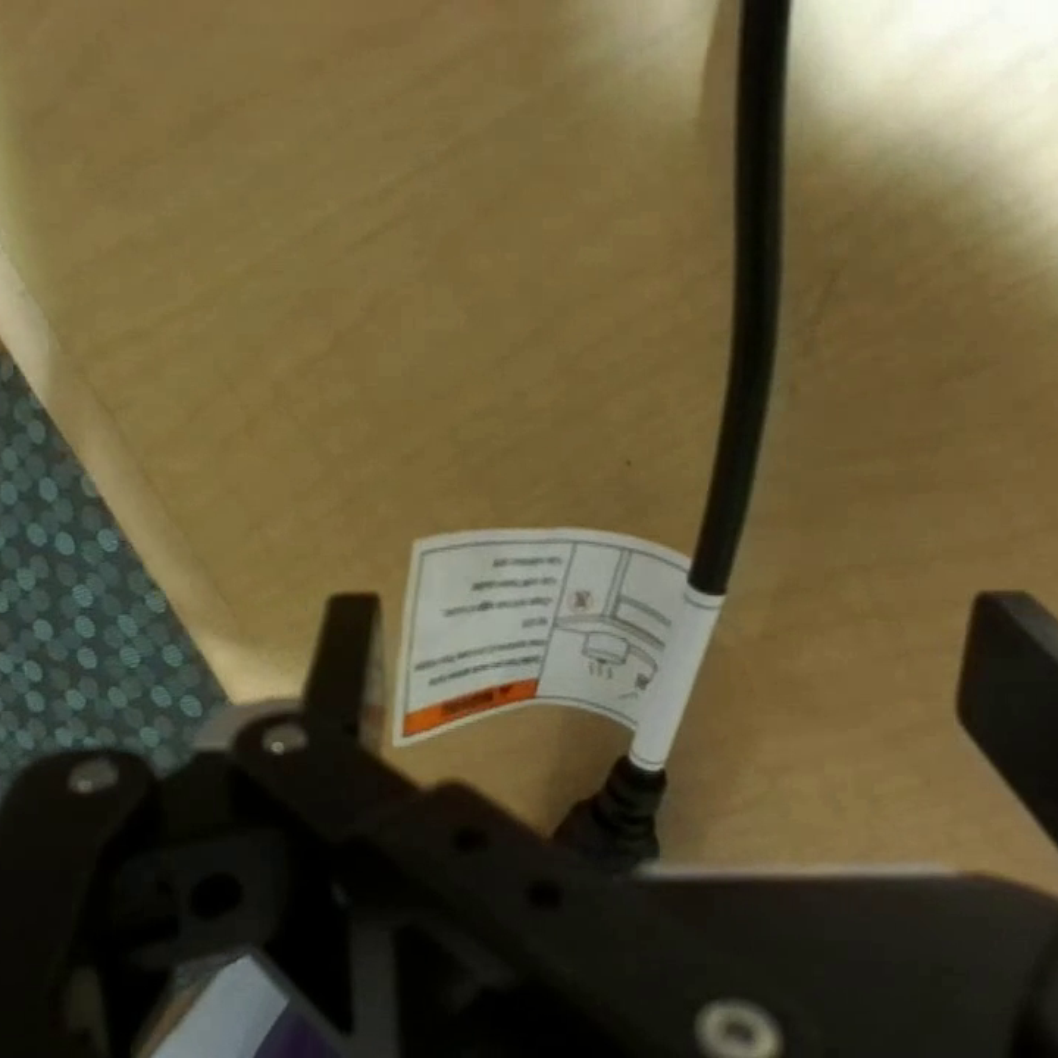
| length estimate for the white printed paper tag | 6 cm |
| the white printed paper tag camera range | 24 cm |
